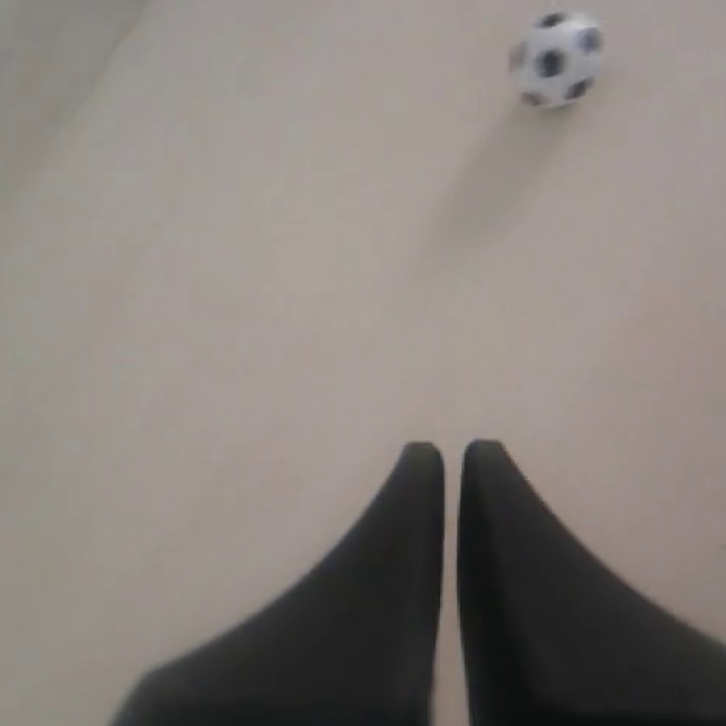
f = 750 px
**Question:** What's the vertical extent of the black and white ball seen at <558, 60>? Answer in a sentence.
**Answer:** As it sits, the black and white ball seen at <558, 60> is 36mm tall.

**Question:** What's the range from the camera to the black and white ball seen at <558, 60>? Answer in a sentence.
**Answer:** The image puts the black and white ball seen at <558, 60> at a depth of 288mm.

